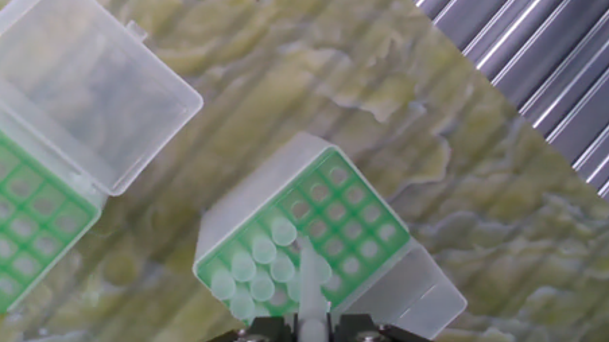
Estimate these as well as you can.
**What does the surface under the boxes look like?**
Mottled yellow-green and grey, like stone

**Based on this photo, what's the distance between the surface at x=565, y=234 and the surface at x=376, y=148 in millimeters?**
210

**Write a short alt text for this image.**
A robot gripper's view of open tip boxes with green racks on a mottled surface.

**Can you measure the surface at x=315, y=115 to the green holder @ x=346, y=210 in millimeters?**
144

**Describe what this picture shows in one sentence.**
A gripper reaches over an open plastic box with a green grid rack partly filled with translucent pipette tips, with another open green-topped box to the left.

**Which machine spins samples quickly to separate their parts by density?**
A centrifuge

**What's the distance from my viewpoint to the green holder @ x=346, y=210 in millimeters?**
403

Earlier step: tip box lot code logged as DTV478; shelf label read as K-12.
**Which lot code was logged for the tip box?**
The logged lot code was DTV478.

